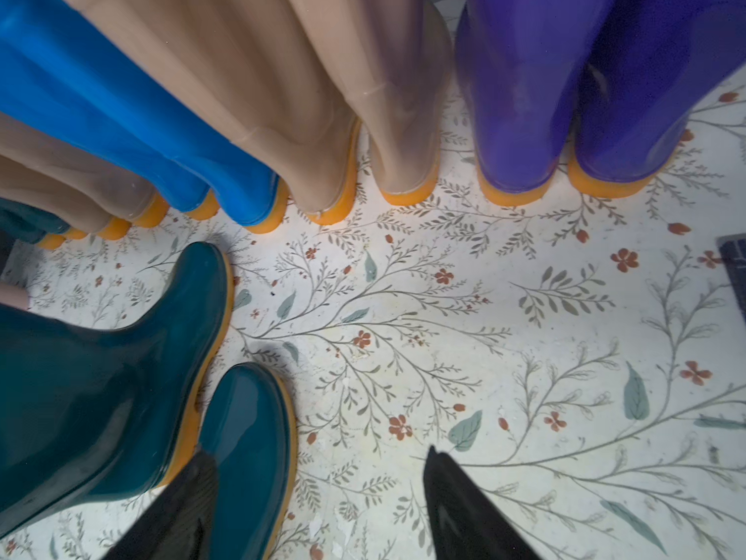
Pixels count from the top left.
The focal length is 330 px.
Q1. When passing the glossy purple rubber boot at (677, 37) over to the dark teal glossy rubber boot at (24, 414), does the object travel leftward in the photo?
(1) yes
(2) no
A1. 1

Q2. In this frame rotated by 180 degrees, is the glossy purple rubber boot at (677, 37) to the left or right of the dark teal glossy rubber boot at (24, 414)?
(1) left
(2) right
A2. 1

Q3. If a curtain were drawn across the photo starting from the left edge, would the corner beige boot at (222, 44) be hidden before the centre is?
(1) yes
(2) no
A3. 1

